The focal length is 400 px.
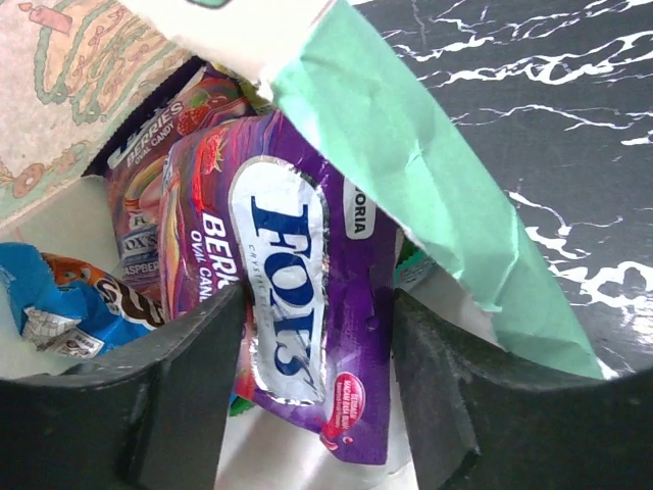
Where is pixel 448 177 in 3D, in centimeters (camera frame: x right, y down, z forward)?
(2.8, -1.5, 8.7)

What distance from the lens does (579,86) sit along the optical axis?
0.856 feet

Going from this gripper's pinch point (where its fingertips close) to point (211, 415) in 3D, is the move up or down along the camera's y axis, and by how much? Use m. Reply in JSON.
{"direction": "down", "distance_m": 0.026}

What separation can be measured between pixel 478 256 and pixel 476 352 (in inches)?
0.81

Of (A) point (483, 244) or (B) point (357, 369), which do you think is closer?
(A) point (483, 244)

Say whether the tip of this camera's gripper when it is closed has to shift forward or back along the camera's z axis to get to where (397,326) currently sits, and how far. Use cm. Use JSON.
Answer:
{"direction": "back", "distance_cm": 2.1}

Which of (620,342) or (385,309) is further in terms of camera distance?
(620,342)

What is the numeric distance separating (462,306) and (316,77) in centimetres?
19.0

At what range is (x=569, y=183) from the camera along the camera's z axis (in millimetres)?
237

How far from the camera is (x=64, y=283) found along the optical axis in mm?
170

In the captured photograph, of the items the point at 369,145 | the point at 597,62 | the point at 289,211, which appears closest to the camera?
the point at 369,145

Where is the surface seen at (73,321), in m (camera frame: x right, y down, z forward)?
(-0.103, 0.031, 0.167)

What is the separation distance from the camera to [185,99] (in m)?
0.24

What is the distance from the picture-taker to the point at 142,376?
68mm

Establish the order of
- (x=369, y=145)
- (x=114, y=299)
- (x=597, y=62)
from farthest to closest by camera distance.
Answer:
(x=597, y=62), (x=114, y=299), (x=369, y=145)

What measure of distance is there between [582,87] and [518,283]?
0.784 feet

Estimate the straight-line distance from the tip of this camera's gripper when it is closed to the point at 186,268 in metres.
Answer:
0.05

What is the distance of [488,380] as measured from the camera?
65mm

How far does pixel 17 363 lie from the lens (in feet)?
0.52

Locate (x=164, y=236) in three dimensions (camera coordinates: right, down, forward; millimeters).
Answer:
(-66, -5, 170)

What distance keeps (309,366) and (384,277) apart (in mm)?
42

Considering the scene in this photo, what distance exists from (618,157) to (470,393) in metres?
0.24

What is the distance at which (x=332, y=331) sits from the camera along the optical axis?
0.428ft

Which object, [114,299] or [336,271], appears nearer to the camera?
[336,271]

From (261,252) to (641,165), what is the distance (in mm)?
227

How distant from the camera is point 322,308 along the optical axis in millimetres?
129

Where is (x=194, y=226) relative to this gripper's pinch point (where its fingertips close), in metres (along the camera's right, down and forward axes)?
(-0.045, -0.027, 0.002)
